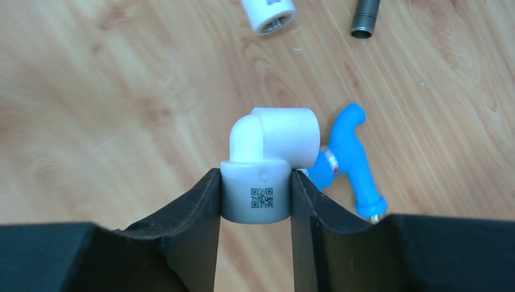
Q: Between the white elbow fitting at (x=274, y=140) and the QR label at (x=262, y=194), which one is actually smaller?
A: the QR label
Q: From the camera's point of view, does the blue-handled faucet need to move closer or farther to get to the QR label?
A: closer
Q: is the QR label down or up from the white elbow fitting in the frame
A: down
Q: If the blue-handled faucet were picked up and set down at the QR label, which way would it have moved across the image: left or right?
A: left
